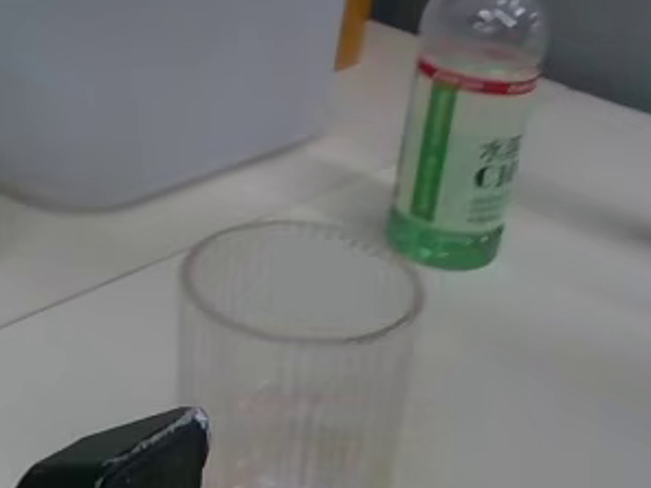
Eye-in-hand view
The camera sees the spot at pixel (381, 286) at a depth of 11 inches.
The spot at pixel (64, 280) and the spot at pixel (381, 286) sit about 8 inches from each other.
The distance from the camera to the spot at pixel (504, 172) is 18 inches.
Relative to the camera, the spot at pixel (559, 271) sits at a depth of 19 inches.
The depth at the spot at pixel (64, 280) is 17 inches.
In camera coordinates, the spot at pixel (152, 214) has a depth of 19 inches.
Of the spot at pixel (476, 223) and the spot at pixel (579, 379), the camera is closer to the spot at pixel (579, 379).
